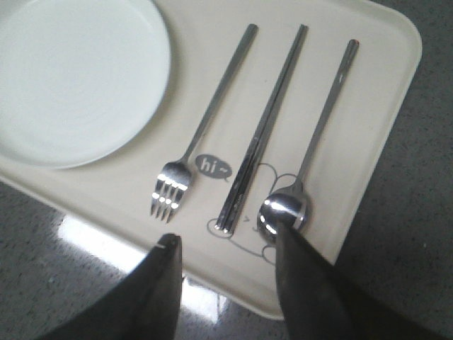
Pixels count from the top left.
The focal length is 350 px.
Relative to my fingers, the round white plate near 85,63 is on my left.
For a straight-on approach to the fork handle near 243,47, shift the end effector 12 mm to the right and 57 mm up.
In my own camera frame, to point at the round white plate I have to go up.
The camera sees the round white plate at a depth of 305 mm.
